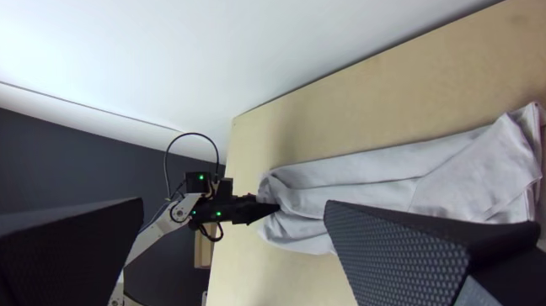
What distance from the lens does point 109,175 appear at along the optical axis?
63.36 inches

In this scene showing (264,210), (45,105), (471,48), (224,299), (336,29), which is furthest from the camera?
(45,105)

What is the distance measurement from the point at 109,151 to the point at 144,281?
0.865 meters

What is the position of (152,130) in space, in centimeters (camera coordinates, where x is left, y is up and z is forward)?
(59.7, 10.8, 135.6)

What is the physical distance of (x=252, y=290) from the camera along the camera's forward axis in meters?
0.689

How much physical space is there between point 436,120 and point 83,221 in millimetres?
457

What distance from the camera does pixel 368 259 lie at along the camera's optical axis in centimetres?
8.2

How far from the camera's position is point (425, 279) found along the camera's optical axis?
57mm

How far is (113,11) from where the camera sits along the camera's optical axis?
0.470m

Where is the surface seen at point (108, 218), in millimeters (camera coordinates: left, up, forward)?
(48, -21, 75)

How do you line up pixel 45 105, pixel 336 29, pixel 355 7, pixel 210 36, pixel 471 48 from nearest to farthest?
pixel 471 48
pixel 355 7
pixel 336 29
pixel 210 36
pixel 45 105

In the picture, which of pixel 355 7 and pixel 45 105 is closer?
pixel 355 7

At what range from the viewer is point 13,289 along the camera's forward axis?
0.035 meters

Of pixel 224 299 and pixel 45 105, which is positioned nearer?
pixel 224 299

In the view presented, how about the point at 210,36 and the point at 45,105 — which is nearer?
the point at 210,36

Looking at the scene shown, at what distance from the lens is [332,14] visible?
1.543 ft

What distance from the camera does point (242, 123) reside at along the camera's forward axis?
3.089 ft

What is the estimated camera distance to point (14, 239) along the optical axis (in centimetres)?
3.8

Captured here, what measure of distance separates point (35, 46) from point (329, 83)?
814 millimetres

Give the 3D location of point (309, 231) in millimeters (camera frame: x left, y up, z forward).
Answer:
(-76, -158, 567)

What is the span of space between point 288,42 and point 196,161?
153.8 cm

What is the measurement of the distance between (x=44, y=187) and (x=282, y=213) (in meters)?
1.548

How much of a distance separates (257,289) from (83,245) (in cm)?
69.3
